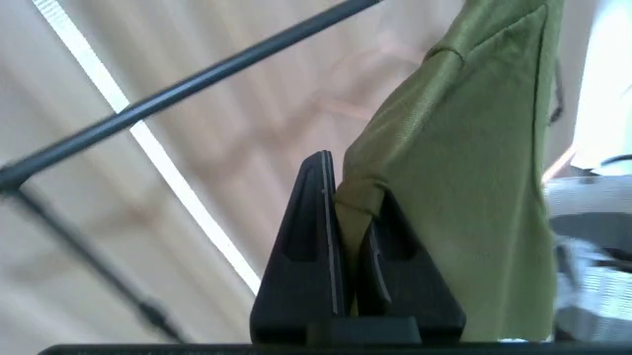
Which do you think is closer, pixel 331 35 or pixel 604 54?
pixel 331 35

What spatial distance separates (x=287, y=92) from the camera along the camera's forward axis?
0.77m

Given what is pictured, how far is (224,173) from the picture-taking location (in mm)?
803

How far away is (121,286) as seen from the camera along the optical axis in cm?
50.6

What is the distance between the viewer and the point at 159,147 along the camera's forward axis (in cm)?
70.8

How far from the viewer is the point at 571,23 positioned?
104.1 cm

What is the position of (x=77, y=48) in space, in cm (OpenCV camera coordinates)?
(-42.7, -23.5, 58.6)

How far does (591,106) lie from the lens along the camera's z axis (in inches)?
49.05

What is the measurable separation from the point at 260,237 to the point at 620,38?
1.34m

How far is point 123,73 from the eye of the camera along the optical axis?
62.5cm

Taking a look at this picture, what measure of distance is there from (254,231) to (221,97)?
386 millimetres

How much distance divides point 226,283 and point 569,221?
1.03 metres

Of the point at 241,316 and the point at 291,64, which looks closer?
the point at 291,64

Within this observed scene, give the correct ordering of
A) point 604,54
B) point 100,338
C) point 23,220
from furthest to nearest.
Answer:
point 604,54 → point 100,338 → point 23,220

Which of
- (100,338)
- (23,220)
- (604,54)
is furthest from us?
(604,54)

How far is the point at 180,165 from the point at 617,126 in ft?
4.97

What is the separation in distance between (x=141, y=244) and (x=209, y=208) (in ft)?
0.60

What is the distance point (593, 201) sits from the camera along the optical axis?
901mm

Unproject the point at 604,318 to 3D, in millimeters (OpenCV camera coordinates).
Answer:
(674, 324, 733)

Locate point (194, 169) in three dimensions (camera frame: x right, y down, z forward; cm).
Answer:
(-27.8, -2.0, 76.3)

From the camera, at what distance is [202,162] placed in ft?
2.52

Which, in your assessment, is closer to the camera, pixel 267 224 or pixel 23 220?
pixel 23 220

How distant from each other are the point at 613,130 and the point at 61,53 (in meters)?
1.70
